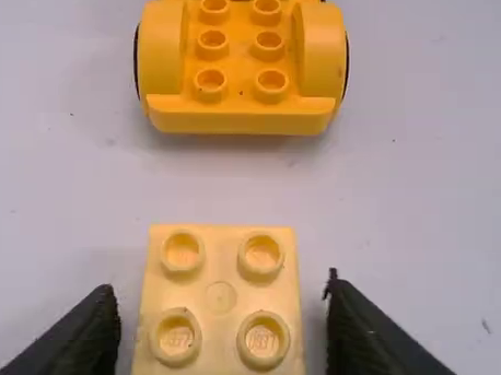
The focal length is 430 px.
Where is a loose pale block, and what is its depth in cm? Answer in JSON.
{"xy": [220, 321], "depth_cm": 8.2}
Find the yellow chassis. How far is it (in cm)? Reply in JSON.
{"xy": [241, 59], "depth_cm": 12.0}
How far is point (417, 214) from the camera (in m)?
0.118
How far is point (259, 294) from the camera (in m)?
0.085
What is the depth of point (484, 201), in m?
0.120
